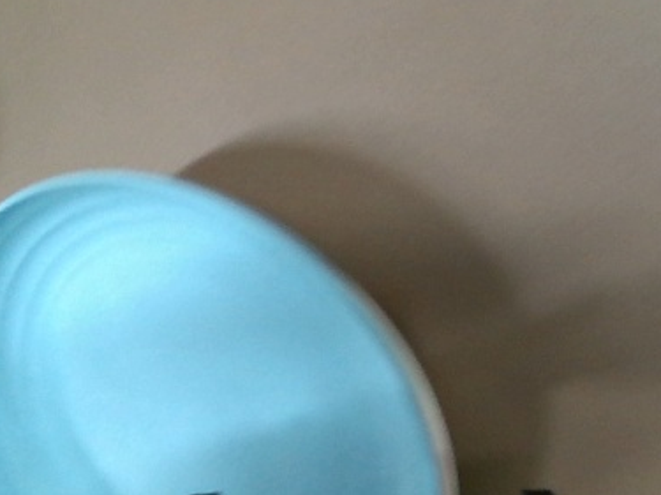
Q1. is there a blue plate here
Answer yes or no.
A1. Yes

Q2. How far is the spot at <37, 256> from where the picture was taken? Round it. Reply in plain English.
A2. I'd estimate 25 cm.

